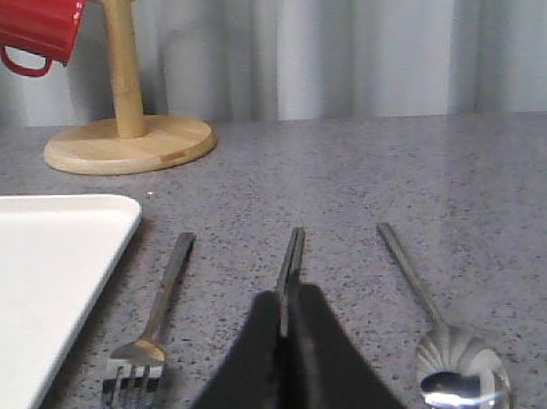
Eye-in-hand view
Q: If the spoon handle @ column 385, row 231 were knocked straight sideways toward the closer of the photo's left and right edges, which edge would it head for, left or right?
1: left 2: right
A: 2
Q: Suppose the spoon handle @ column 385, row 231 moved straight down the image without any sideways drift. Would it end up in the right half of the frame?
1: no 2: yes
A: 2
